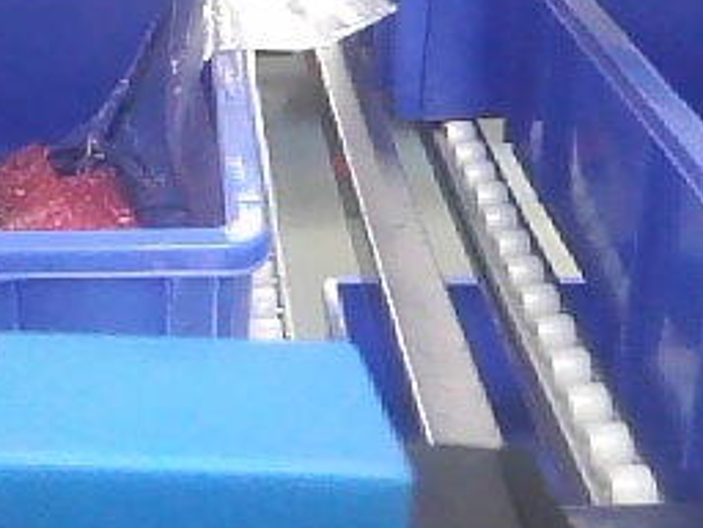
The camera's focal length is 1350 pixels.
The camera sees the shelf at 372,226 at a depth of 33.9 inches.
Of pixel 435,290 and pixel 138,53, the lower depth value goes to pixel 435,290.
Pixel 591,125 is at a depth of 32.4 inches.
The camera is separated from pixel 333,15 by 30.2 inches.
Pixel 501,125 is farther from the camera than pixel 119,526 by 38.0 inches.
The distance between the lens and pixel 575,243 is 34.3 inches.
